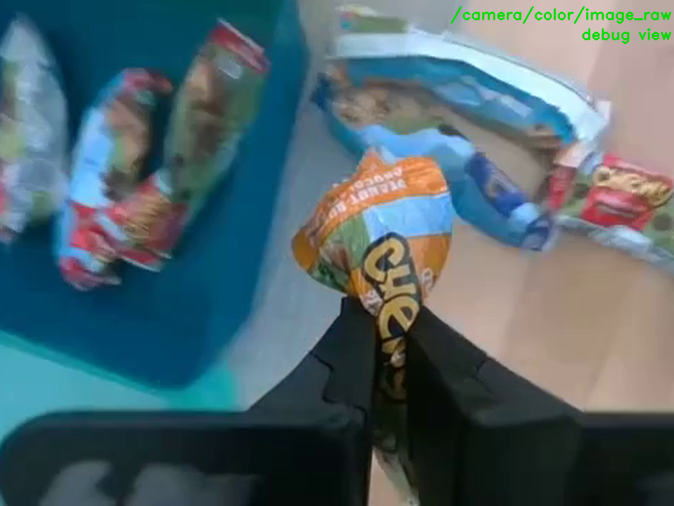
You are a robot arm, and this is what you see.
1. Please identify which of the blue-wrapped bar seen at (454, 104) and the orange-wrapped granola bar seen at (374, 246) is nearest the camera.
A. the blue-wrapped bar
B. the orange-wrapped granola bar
B
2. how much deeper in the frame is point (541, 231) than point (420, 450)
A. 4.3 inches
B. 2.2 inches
A
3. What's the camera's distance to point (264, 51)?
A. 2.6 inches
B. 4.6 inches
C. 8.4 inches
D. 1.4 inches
C
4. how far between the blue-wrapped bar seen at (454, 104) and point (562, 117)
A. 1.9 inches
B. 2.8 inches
A
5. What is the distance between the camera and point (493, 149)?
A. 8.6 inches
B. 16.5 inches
A
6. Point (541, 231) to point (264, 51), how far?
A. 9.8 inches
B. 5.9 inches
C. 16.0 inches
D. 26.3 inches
B
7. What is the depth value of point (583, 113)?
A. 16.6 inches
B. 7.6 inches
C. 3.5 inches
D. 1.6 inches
B
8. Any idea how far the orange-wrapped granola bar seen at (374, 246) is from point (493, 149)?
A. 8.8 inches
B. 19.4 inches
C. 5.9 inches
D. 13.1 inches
C
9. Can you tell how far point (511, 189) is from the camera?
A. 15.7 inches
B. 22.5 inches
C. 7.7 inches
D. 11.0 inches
C
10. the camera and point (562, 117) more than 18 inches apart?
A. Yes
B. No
B
